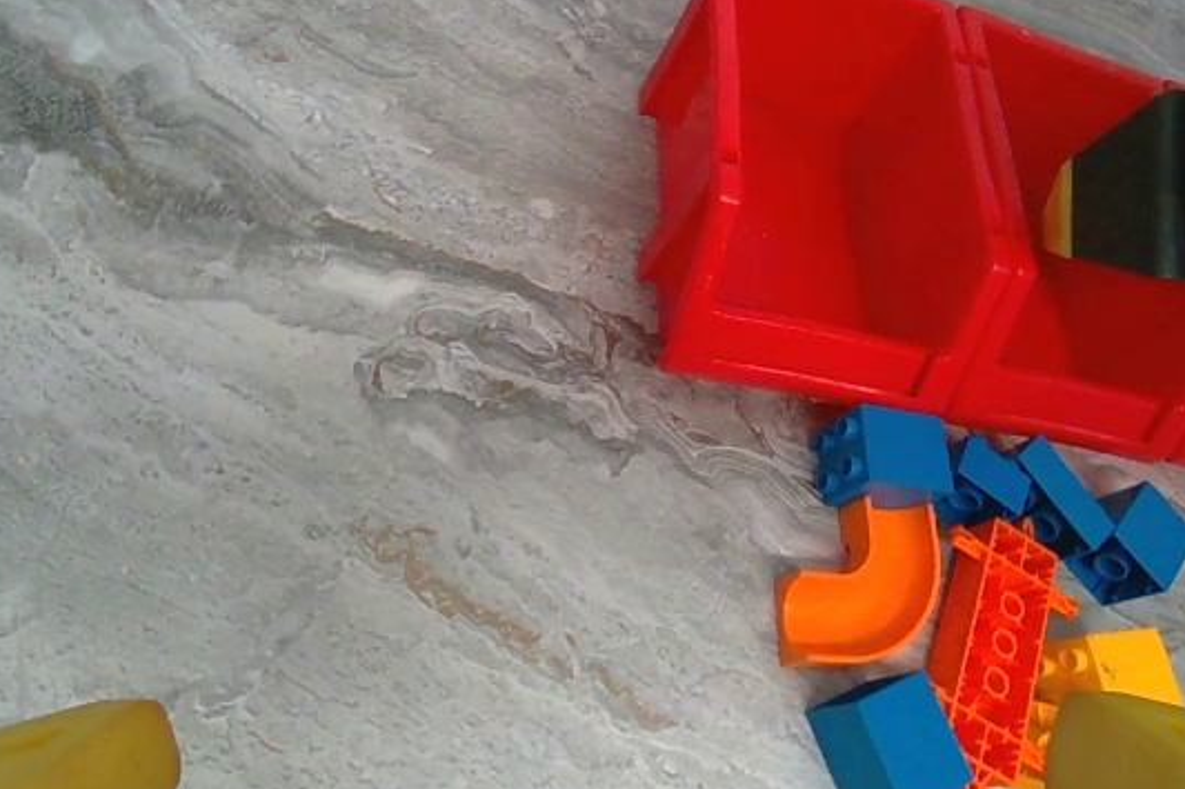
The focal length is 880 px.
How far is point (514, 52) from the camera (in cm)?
38.6
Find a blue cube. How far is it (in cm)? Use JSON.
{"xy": [1134, 563], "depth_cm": 35.2}
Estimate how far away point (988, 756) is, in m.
0.305
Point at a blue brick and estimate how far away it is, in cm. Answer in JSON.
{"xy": [888, 741], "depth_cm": 28.2}
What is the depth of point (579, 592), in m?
0.299
